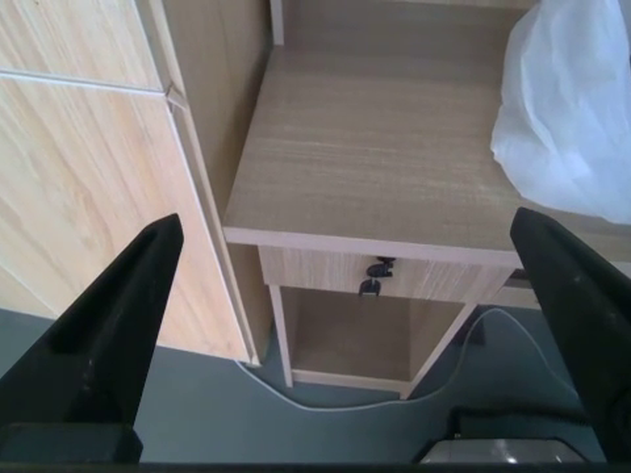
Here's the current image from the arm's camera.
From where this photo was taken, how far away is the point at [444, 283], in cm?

About 49.6 centimetres from the camera.

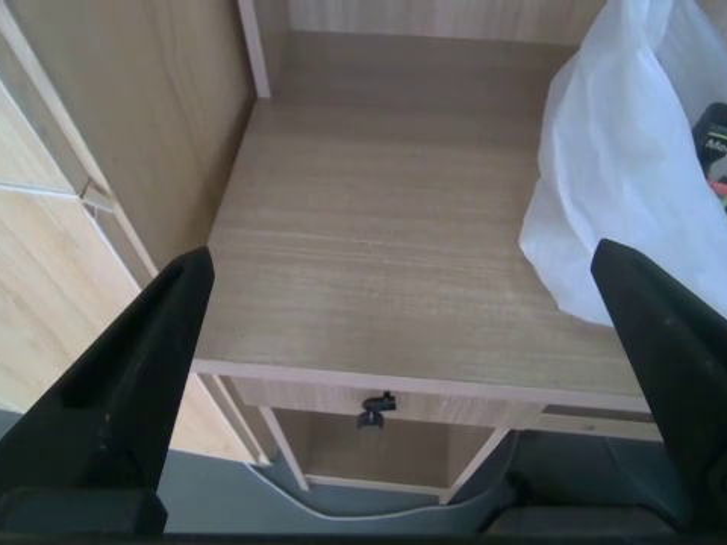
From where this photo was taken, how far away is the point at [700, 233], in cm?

About 34.2 centimetres from the camera.

